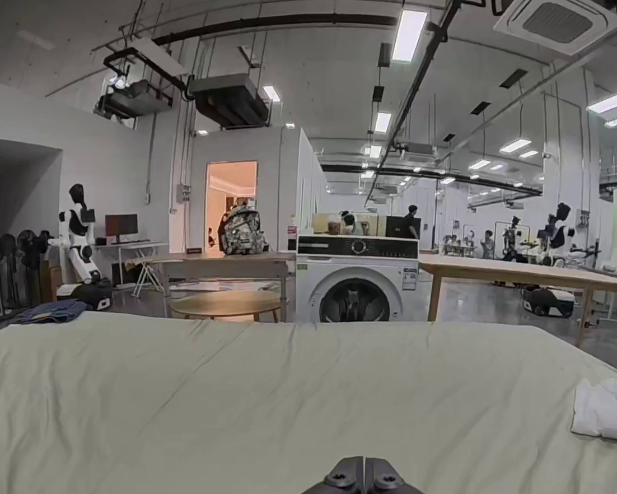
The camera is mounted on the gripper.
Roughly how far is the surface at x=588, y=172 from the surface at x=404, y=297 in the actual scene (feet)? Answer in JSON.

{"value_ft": 21.5}

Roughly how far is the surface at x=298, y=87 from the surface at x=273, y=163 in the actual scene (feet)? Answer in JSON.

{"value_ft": 11.8}

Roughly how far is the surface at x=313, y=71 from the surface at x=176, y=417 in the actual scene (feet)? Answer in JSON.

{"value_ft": 28.8}

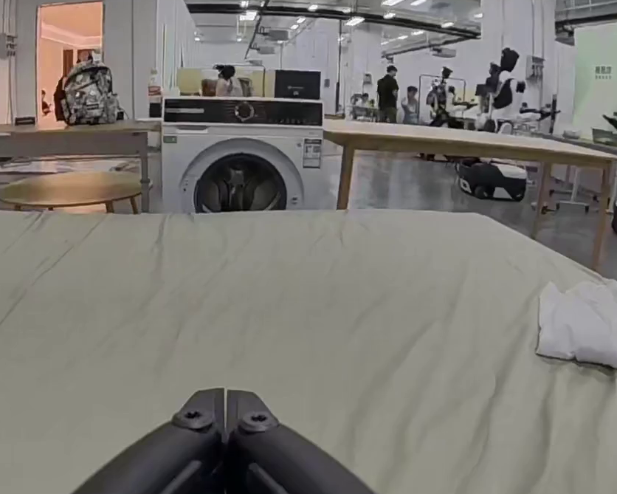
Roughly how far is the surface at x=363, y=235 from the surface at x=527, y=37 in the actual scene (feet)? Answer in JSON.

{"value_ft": 22.0}

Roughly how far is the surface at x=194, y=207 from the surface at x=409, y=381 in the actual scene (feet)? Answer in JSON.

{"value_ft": 4.0}

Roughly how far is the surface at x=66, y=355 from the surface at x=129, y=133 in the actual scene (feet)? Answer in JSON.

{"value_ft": 4.1}

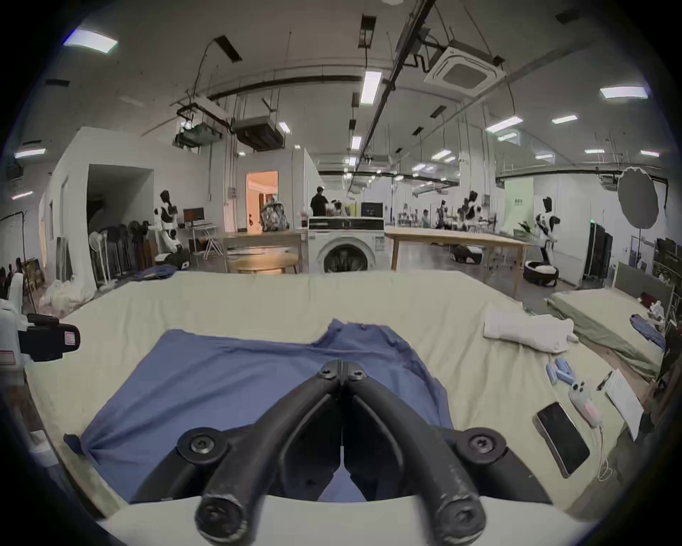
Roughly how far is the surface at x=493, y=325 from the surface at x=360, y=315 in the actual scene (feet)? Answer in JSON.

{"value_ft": 1.3}

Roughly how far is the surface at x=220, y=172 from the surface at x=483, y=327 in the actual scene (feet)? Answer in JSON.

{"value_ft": 22.7}

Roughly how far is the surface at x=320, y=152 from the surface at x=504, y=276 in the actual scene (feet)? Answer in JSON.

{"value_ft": 27.6}

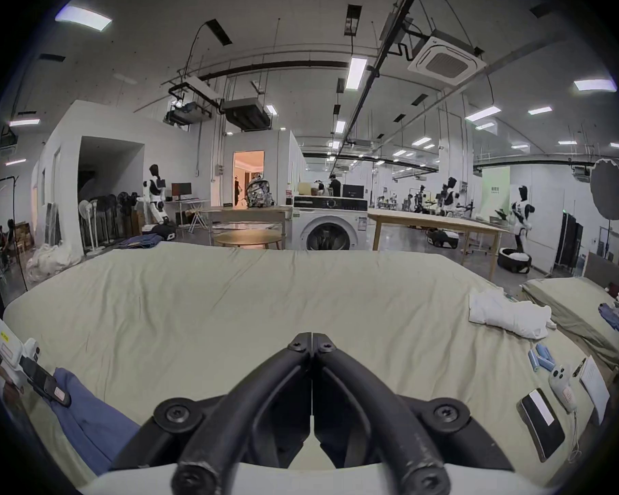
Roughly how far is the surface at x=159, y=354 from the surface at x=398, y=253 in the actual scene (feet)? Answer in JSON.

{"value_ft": 3.5}

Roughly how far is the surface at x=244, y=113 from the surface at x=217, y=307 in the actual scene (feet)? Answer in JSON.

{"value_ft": 19.1}

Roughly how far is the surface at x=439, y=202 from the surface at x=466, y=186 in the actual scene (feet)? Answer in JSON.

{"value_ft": 6.6}

